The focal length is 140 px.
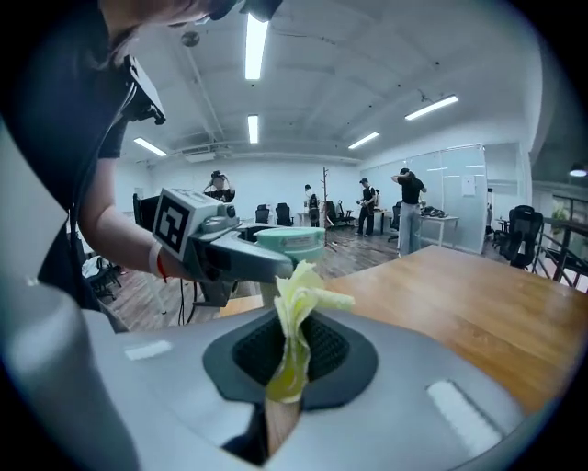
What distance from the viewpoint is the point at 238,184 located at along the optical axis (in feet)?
14.663

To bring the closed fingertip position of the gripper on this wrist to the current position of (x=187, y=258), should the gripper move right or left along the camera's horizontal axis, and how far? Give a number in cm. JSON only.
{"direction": "left", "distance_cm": 11.4}

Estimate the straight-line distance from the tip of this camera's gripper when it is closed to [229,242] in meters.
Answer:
0.082

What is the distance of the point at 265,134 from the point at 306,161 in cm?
175.9

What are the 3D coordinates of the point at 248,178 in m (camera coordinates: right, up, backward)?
(-1.567, 2.032, -4.514)

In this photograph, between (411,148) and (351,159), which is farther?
(351,159)

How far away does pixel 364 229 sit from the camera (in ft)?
14.641

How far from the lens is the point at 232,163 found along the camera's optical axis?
4292 mm

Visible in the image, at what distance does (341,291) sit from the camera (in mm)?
354

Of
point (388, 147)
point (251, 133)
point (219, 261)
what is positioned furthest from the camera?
point (388, 147)

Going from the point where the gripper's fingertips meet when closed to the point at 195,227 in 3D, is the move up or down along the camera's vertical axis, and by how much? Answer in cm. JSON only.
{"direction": "up", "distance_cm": 6.2}

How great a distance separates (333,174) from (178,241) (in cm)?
581.2

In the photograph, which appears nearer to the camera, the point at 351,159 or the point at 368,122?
the point at 368,122

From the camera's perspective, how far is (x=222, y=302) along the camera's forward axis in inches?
6.46

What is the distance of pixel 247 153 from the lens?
4.137 metres

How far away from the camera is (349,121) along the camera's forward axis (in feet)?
11.601

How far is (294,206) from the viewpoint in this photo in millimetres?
5036

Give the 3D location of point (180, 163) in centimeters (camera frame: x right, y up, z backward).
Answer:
(-405.1, 261.9, -383.0)

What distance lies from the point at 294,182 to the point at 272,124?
6.862ft

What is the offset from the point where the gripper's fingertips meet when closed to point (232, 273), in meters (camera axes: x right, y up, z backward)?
(-0.053, 0.016, -0.022)

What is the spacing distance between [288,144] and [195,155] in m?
3.183

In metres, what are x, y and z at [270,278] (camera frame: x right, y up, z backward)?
(-0.020, -0.036, -0.116)

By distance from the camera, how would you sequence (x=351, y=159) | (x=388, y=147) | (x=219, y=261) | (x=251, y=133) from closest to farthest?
(x=219, y=261), (x=251, y=133), (x=388, y=147), (x=351, y=159)

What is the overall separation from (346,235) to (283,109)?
4.132 metres

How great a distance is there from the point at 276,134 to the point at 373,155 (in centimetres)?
363.2

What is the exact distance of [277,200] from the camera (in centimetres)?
486.3
